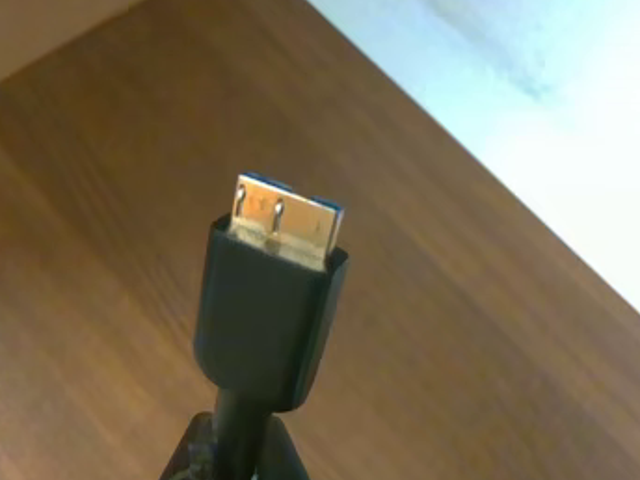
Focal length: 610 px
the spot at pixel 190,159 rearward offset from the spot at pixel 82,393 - 126 mm
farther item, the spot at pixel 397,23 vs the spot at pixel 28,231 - The spot at pixel 397,23
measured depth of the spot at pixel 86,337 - 539 mm
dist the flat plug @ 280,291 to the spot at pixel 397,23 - 694 mm
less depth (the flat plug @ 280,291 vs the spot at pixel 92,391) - The flat plug @ 280,291
